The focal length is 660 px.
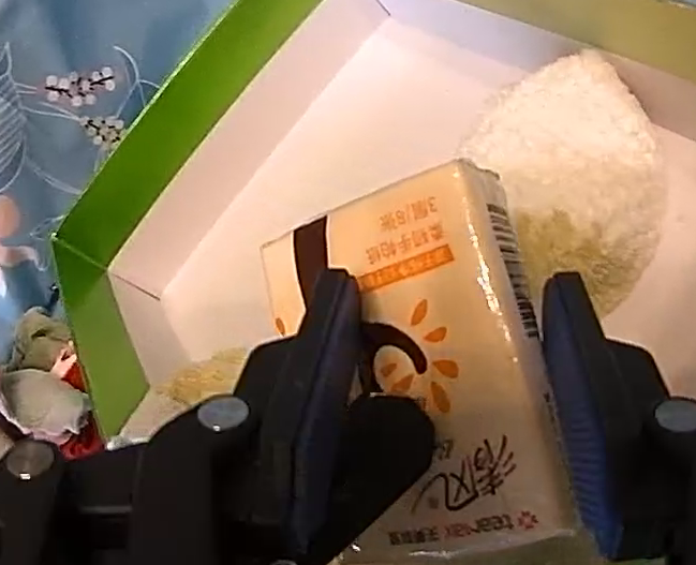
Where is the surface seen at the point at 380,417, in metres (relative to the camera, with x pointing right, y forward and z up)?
(0.005, 0.112, -0.023)

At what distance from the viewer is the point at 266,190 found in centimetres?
32.1

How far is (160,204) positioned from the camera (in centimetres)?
31.4

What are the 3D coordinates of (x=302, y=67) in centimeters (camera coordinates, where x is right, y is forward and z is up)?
(-2.4, 31.1, 10.5)

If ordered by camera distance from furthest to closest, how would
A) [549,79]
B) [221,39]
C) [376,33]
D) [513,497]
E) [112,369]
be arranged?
[376,33], [221,39], [112,369], [549,79], [513,497]

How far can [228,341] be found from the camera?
298 mm

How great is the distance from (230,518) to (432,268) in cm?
6.2

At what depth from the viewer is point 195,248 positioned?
337 mm

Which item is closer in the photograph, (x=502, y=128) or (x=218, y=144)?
(x=502, y=128)

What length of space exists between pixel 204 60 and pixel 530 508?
248mm

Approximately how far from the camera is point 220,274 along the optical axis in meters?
0.319

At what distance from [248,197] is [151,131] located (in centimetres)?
6.1

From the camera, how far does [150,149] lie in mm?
297

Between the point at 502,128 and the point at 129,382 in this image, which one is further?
the point at 129,382

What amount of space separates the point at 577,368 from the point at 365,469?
39 millimetres

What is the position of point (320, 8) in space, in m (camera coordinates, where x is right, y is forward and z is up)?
(-0.016, 0.298, 0.131)

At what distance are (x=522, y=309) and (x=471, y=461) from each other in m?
0.029

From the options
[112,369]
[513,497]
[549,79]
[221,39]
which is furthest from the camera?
[221,39]

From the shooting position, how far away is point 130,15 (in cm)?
42.3

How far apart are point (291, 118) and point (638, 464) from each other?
27.6cm

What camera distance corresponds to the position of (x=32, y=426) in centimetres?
31.3

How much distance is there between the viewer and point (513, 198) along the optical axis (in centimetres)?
17.8

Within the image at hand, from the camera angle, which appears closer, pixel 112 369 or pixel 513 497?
pixel 513 497
